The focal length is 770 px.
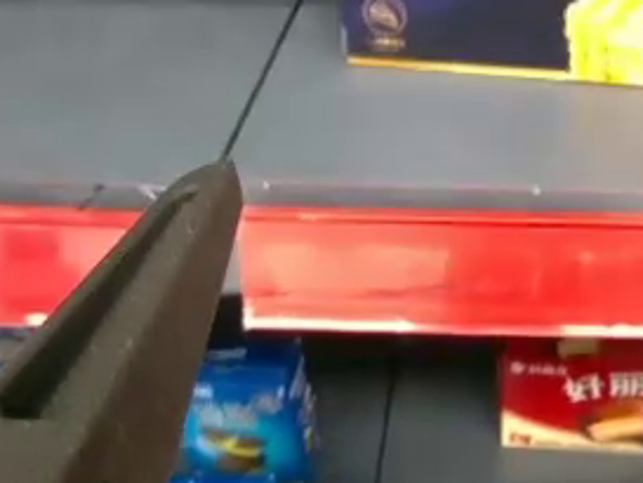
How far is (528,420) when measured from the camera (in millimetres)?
615

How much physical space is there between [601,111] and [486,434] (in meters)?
0.415

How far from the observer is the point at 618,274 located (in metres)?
0.243

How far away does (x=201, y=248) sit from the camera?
0.110 meters

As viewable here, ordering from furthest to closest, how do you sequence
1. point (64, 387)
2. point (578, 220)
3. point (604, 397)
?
point (604, 397), point (578, 220), point (64, 387)

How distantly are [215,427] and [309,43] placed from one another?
34.5 centimetres

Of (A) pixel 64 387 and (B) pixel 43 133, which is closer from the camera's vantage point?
(A) pixel 64 387

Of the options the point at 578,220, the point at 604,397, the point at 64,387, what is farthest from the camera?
the point at 604,397

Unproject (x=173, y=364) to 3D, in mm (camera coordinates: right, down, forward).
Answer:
(-17, 15, 101)

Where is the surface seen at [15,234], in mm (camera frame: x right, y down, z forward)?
(-96, -3, 276)

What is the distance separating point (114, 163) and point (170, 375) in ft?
0.644

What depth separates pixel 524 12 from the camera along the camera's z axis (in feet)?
0.998

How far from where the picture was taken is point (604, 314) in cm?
25.0

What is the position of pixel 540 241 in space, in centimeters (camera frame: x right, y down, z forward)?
(7.1, 0.0, 24.4)

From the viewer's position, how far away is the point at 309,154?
0.911 ft

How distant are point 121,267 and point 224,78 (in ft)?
0.773

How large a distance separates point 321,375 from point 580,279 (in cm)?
47.5

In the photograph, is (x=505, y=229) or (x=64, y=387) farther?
(x=505, y=229)

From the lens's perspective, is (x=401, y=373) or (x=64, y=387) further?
(x=401, y=373)

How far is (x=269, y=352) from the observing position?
0.587m

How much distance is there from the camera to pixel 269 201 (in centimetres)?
26.3

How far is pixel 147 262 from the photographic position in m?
0.103

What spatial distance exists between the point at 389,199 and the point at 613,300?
83 mm
